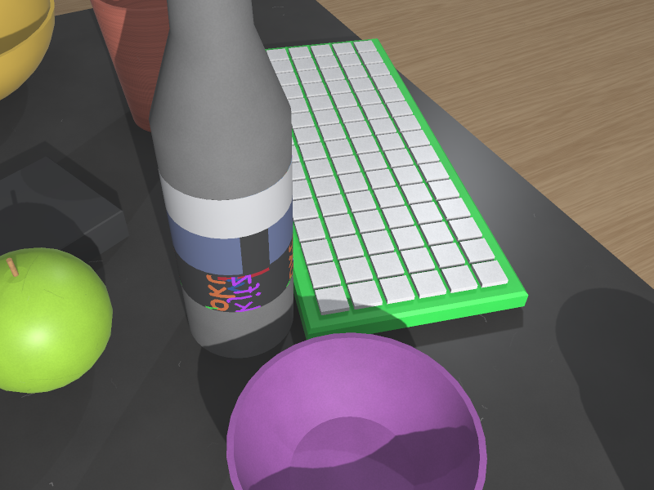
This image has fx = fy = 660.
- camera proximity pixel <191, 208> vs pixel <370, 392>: Pixel <191, 208>
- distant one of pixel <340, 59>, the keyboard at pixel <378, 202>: Pixel <340, 59>
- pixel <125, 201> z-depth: 0.44 meters
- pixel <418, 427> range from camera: 0.32 meters
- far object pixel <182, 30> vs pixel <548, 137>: Pixel <548, 137>
